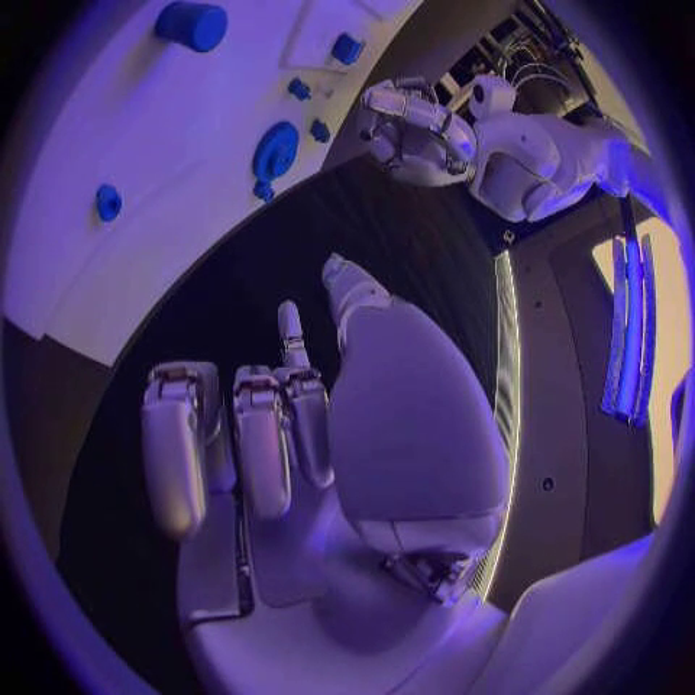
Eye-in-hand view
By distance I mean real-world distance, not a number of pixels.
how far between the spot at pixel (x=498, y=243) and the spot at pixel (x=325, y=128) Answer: Approximately 104.2 inches.
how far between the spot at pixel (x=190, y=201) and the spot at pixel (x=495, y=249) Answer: Approximately 109.6 inches.
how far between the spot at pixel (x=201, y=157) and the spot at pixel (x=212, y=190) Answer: Approximately 1.5 inches.
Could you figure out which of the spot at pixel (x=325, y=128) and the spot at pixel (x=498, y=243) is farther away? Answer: The spot at pixel (x=498, y=243).
